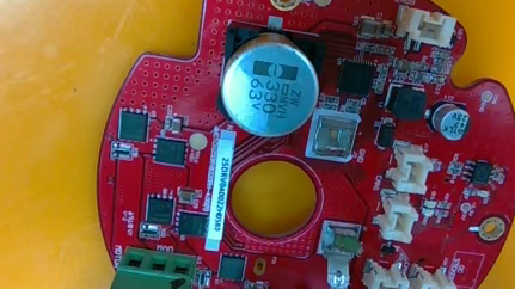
the red circuit board @ [448, 237] distance to camera = 10.6 centimeters.
the white connector @ [439, 29] estimated length = 1.0 centimeters.
